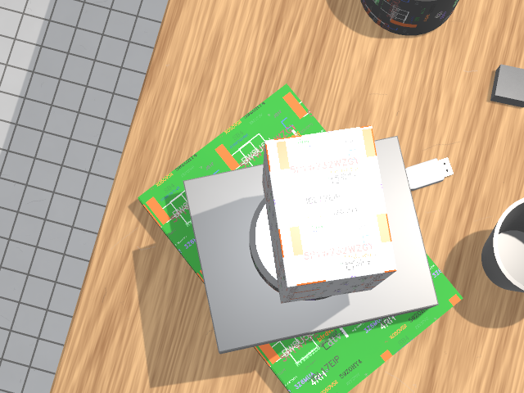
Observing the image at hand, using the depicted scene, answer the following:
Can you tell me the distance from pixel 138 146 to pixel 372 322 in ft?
0.76

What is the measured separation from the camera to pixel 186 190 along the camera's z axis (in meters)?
0.77

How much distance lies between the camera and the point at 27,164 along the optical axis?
1.64 meters

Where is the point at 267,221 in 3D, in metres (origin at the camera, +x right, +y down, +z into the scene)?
(0.004, 0.017, 0.730)

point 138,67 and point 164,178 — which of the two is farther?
point 138,67

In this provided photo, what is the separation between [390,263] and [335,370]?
0.21m

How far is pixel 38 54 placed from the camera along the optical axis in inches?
65.79

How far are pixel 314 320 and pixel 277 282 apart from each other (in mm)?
50

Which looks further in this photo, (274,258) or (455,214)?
(455,214)

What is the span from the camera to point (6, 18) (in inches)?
66.17

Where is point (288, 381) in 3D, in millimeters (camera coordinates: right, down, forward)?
(20, 139, 786)

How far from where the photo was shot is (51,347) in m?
1.59

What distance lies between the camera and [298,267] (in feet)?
1.95

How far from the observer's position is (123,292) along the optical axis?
820 mm

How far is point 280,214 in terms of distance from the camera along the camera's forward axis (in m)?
0.60

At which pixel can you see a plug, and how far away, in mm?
(428,173), 829 mm

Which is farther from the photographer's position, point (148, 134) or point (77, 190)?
point (77, 190)
